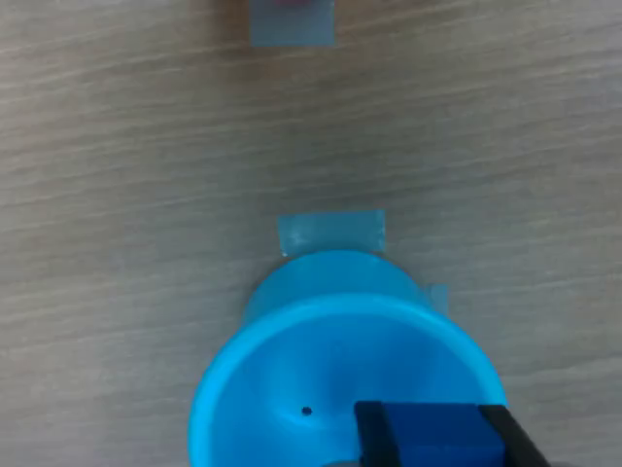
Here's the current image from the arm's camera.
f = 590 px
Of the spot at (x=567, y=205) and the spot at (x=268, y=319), the spot at (x=567, y=205) is lower.
